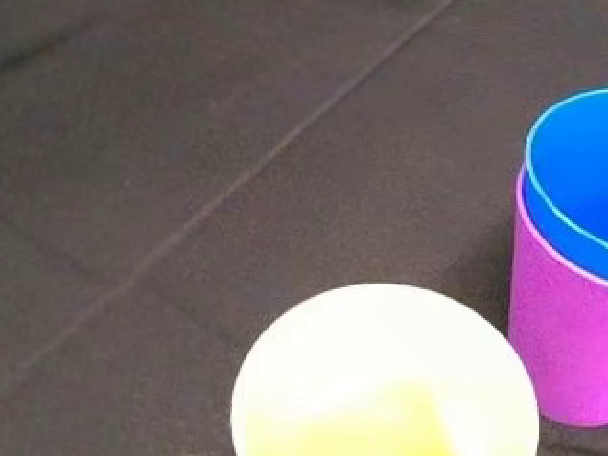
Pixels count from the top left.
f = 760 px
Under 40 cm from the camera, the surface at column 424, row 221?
yes
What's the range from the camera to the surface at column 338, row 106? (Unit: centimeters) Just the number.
35.6
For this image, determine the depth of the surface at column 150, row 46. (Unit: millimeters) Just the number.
396
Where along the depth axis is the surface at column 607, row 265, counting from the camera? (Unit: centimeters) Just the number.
17.3
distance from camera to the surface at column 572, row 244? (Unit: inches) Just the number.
7.0
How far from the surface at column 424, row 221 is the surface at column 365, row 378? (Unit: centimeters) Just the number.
12.6
